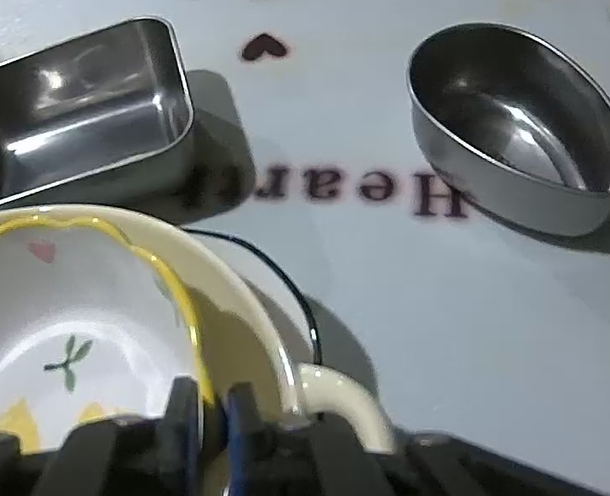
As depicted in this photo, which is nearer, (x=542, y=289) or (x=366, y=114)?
(x=542, y=289)

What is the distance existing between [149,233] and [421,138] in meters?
0.153

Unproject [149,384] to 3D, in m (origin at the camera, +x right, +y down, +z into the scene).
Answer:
(-0.047, 0.042, 0.184)

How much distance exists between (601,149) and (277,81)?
181 millimetres

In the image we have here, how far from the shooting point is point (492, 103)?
313mm

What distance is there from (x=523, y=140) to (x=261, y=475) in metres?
0.261

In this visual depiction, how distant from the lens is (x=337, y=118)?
332 millimetres

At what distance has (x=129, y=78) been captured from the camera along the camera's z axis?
1.119ft

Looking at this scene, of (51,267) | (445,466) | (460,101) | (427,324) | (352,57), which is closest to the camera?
(445,466)

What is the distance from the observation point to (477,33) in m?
0.296

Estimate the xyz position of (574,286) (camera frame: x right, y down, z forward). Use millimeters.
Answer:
(123, 17, 269)

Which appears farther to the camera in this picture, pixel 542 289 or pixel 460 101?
pixel 460 101

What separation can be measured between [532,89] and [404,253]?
0.111 meters

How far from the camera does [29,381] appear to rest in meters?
0.195

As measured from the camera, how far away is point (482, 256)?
28.1 cm

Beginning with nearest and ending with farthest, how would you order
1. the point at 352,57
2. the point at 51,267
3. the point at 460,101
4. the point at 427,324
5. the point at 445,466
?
the point at 445,466 < the point at 51,267 < the point at 427,324 < the point at 460,101 < the point at 352,57

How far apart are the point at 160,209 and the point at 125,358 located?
131mm

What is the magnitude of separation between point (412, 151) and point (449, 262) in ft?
0.218

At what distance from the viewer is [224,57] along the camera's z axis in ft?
1.200

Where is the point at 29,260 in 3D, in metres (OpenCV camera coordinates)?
(-0.092, 0.004, 0.196)

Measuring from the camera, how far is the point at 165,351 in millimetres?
187

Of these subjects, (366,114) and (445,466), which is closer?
(445,466)

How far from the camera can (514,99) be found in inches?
12.16
